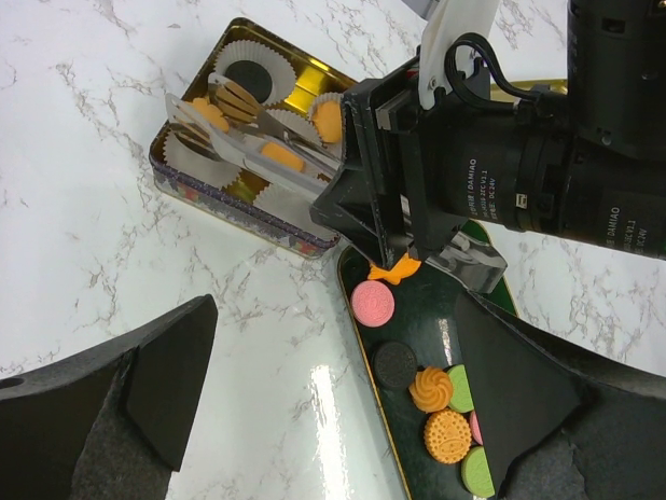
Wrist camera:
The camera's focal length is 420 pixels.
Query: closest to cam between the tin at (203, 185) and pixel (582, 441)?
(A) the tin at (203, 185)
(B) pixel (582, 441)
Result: (B) pixel (582, 441)
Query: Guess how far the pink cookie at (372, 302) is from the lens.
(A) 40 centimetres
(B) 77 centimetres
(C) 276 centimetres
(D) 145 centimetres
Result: (A) 40 centimetres
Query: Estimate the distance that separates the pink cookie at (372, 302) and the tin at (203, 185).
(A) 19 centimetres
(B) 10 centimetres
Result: (A) 19 centimetres
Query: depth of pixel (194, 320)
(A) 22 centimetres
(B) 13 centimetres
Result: (B) 13 centimetres
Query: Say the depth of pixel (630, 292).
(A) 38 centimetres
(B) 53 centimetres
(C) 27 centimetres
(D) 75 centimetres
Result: (B) 53 centimetres
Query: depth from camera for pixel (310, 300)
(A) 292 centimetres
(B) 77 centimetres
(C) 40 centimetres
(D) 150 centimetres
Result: (C) 40 centimetres
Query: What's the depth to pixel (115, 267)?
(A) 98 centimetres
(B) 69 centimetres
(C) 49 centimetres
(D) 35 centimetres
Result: (D) 35 centimetres
